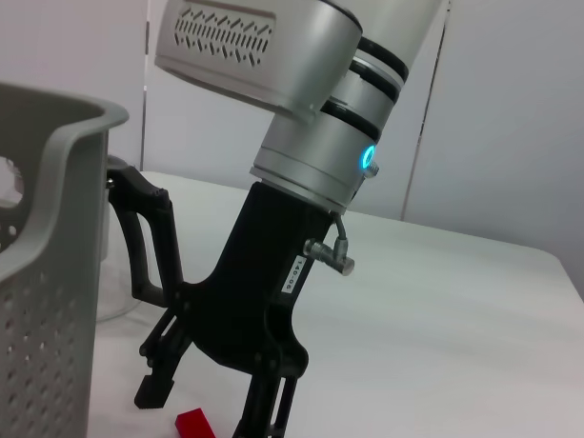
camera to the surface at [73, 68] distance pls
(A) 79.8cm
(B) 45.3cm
A
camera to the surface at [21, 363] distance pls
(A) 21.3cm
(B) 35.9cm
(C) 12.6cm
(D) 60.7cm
A
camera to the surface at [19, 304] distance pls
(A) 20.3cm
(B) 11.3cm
A
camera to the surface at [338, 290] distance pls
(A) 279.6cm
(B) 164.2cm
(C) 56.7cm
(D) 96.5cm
C
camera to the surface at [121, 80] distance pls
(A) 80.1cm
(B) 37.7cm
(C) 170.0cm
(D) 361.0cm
A
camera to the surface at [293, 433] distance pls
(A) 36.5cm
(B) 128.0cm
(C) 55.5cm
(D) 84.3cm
A
